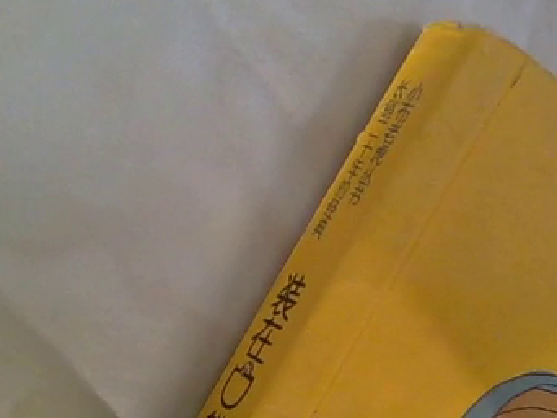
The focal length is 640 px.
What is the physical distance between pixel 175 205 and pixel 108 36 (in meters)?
0.022

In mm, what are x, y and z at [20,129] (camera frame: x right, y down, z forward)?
(-29, -9, 77)

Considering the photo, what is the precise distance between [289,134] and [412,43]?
23 millimetres

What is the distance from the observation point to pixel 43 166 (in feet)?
0.260

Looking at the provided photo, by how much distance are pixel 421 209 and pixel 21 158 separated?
0.157 ft

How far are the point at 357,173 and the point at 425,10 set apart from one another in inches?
1.03

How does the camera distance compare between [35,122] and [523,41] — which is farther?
[523,41]

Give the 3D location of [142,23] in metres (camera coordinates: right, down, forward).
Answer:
(-0.016, -0.022, 0.079)

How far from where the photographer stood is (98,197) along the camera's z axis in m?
0.082

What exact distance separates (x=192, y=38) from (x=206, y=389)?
50 millimetres

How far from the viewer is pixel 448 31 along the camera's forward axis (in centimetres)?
8.3

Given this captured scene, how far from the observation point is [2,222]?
79 mm

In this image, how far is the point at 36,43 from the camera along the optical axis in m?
0.076

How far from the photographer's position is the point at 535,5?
3.84 inches

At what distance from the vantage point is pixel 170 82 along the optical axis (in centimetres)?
8.2

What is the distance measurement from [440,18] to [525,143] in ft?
0.078

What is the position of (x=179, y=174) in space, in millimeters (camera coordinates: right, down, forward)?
(-12, -4, 85)

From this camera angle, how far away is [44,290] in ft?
0.273

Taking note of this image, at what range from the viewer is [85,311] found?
86mm
